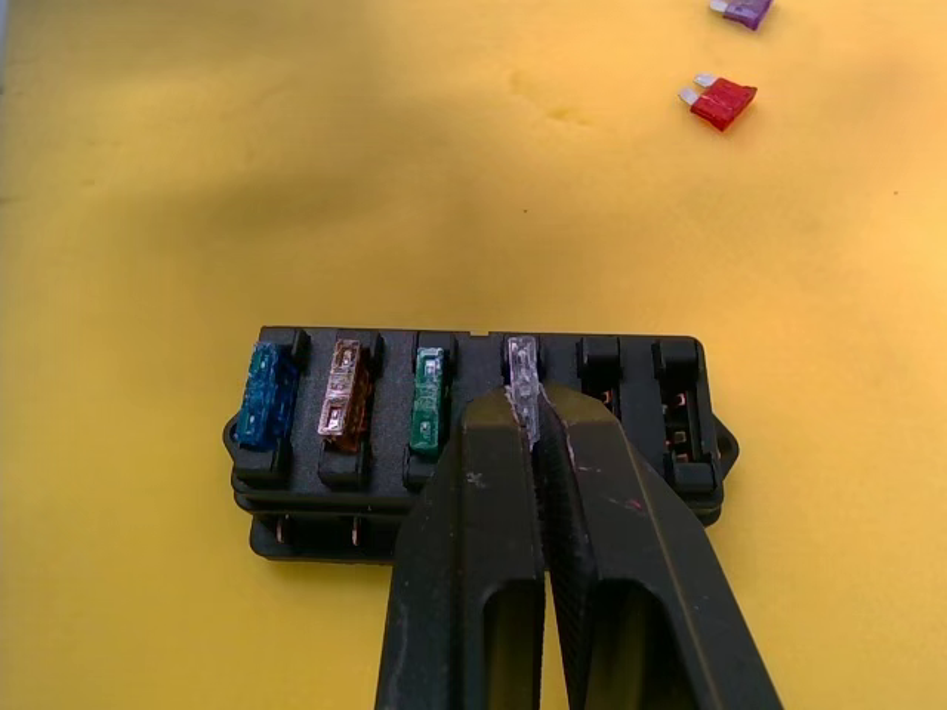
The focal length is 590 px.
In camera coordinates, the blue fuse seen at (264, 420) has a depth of 113 mm.
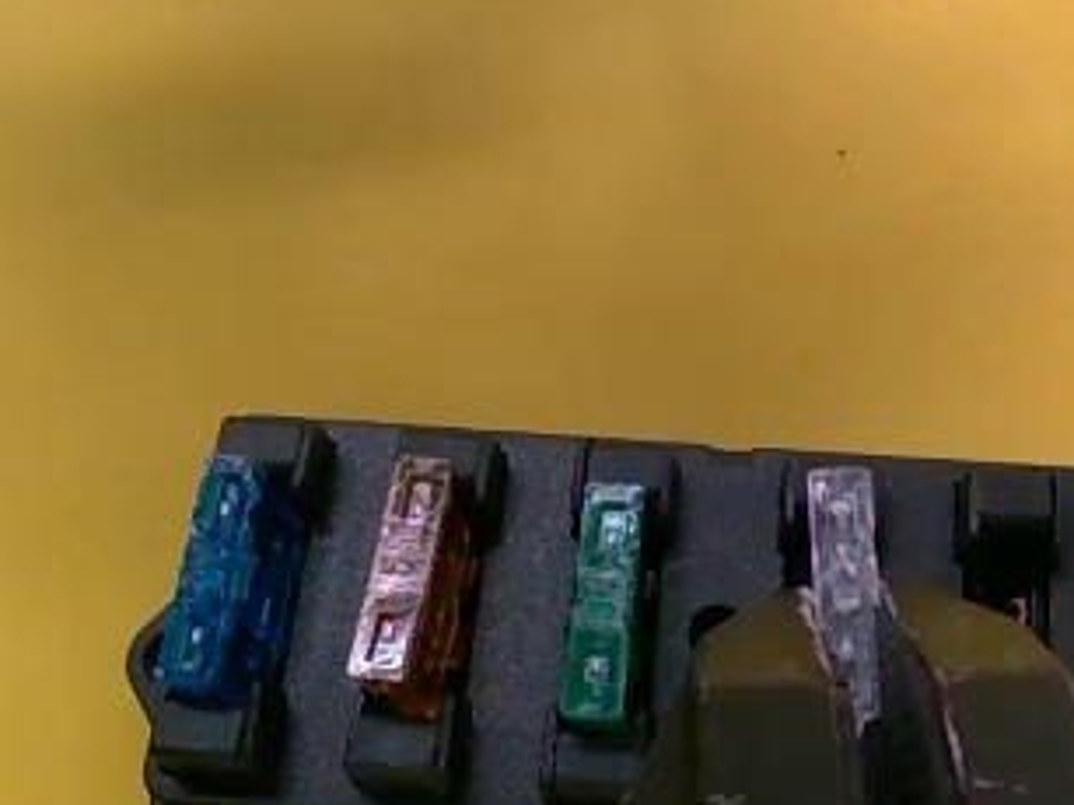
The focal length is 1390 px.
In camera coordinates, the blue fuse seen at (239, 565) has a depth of 119 mm.
